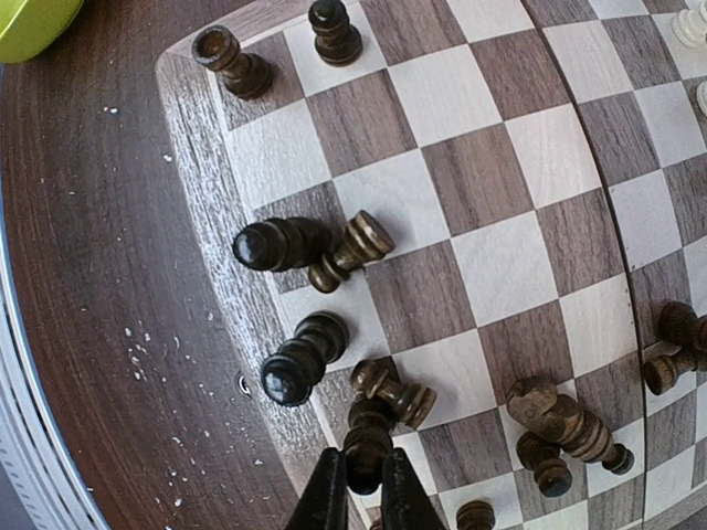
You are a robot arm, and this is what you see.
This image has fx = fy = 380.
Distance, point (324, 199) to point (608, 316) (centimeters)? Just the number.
10.6

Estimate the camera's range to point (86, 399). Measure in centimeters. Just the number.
17.3

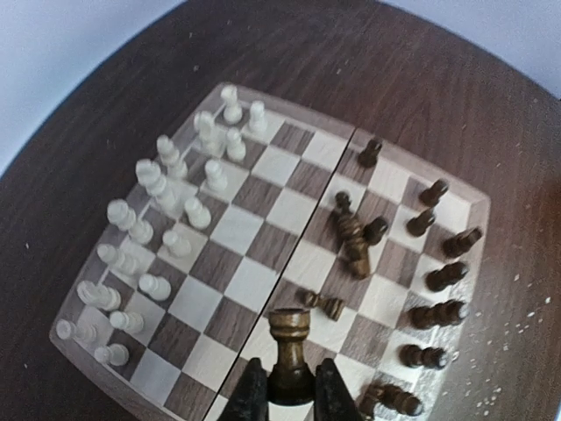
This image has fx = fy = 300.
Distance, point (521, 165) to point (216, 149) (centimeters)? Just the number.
34.4

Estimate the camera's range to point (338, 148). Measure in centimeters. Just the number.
24.1

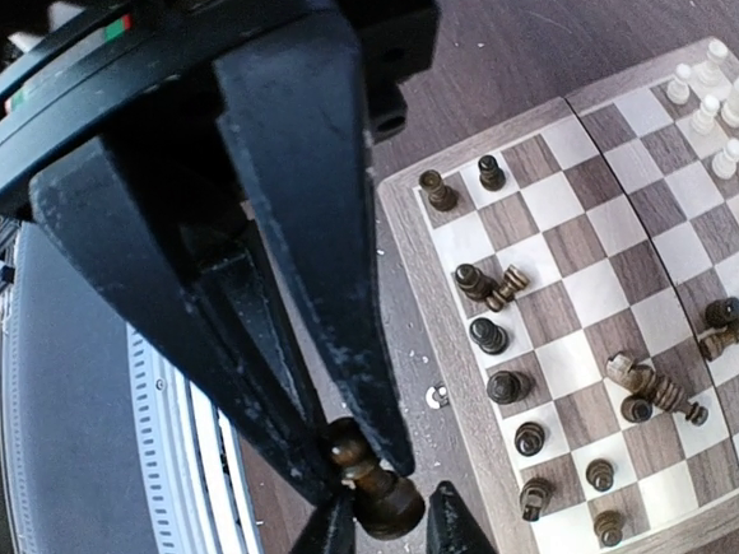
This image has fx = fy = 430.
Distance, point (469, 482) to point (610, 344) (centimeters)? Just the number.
11.9

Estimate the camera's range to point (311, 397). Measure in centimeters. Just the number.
9.5

